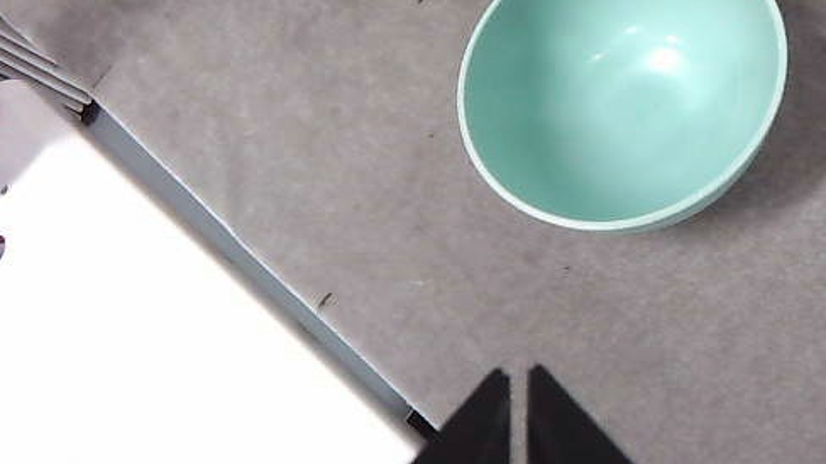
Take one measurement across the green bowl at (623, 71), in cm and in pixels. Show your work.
Real span ≈ 12.1 cm
Opposite edges: (459, 77), (784, 77)
Apparent span = 784 - 459 = 325 px
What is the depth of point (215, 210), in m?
0.394
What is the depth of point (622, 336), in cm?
30.1
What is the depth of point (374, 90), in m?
0.382
